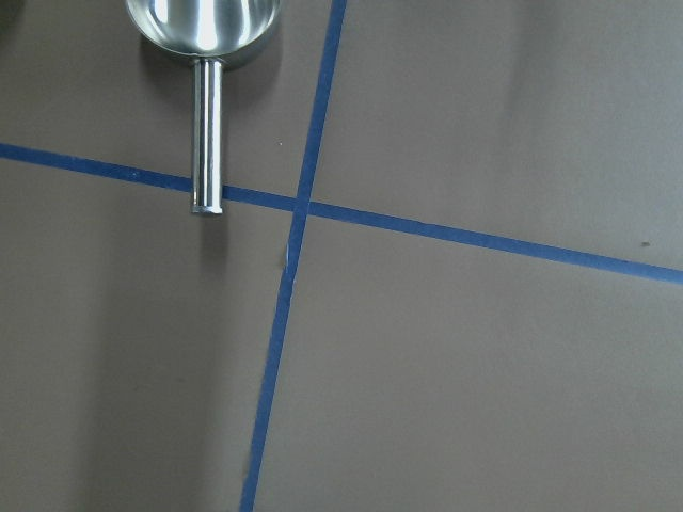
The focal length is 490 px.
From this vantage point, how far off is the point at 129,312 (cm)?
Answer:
The point at 129,312 sits about 34.8 cm away.
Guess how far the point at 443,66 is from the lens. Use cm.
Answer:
Maybe 35.4 cm.
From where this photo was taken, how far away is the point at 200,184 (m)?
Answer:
The depth is 0.293 m.
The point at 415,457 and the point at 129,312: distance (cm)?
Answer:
Around 23.2 cm.
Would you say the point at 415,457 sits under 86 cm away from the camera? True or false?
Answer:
true
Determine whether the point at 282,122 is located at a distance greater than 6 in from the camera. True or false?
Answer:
true
